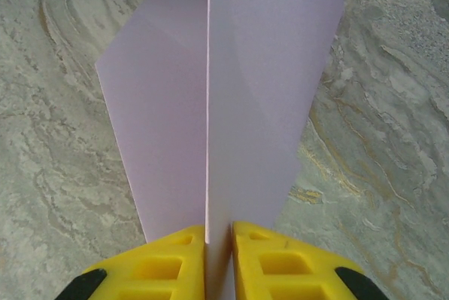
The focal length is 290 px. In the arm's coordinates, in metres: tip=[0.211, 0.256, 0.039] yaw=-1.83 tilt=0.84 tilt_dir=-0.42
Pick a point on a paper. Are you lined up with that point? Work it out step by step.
Paper: pixel (270, 81)
Where the gripper would land if lowered vertically: (221, 237)
Error right in the picture ~ 0.030 m
Error up in the picture ~ 0.072 m
Picture right, in the arm's axes = (cos(yaw), sin(yaw)) = (cos(-1.83), sin(-1.83)) = (-0.256, -0.967)
Picture up, in the arm's axes = (-sin(yaw), cos(yaw)) = (0.967, -0.256)
Move = error right * picture right + error up * picture up = 0.030 * (-0.256, -0.967) + 0.072 * (0.967, -0.256) = (0.062, -0.047) m
New position = tip + move = (0.211, 0.256) + (0.062, -0.047) = (0.273, 0.209) m
Length of the move = sqrt(0.062**2 + (-0.047)**2) = 0.078 m
Lined up (within 0.02 m)? 0.078 >= 0.02, so no
